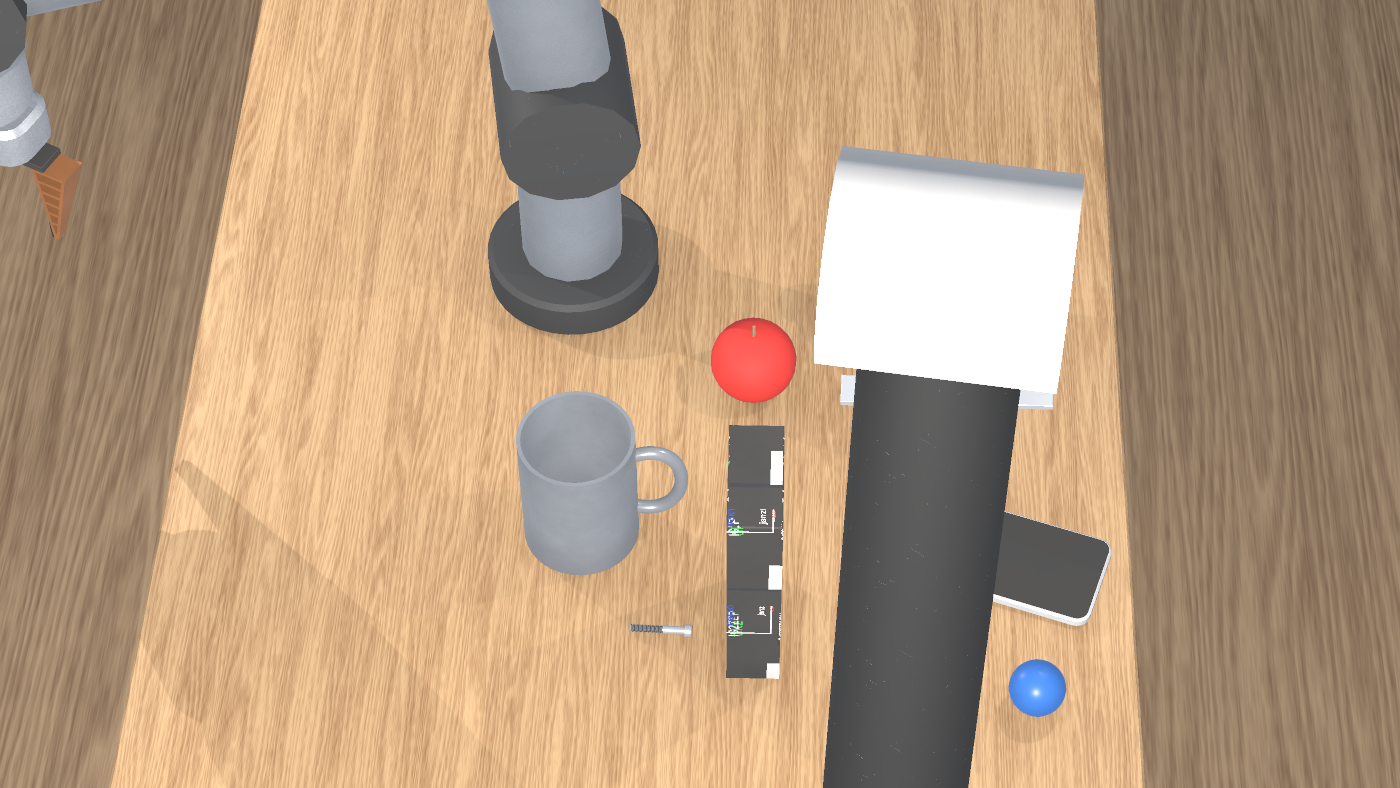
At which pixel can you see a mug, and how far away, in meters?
[589,509], 1.999 meters

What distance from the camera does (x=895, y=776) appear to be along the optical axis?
144.7cm

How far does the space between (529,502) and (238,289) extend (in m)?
0.358

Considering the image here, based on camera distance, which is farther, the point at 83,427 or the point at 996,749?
the point at 83,427

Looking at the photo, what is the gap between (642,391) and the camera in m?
2.165

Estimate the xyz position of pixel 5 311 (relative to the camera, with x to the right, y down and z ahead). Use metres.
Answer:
(-0.743, -0.088, 3.041)

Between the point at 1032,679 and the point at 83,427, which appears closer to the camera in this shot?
the point at 1032,679

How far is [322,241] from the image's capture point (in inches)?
89.01

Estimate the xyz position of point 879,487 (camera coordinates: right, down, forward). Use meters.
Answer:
(0.084, 0.044, 1.327)

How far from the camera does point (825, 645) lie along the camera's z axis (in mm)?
2022

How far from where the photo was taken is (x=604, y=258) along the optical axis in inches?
85.89

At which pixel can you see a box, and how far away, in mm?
(754, 550), 1881 mm

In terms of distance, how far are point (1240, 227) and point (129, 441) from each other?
3.980 ft

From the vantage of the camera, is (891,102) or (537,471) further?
(891,102)

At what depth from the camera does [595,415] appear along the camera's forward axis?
6.697 ft

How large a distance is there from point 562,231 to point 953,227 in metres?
0.937

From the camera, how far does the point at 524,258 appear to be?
220.2 cm

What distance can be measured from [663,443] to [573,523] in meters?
0.149

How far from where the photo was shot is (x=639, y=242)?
2.211 metres
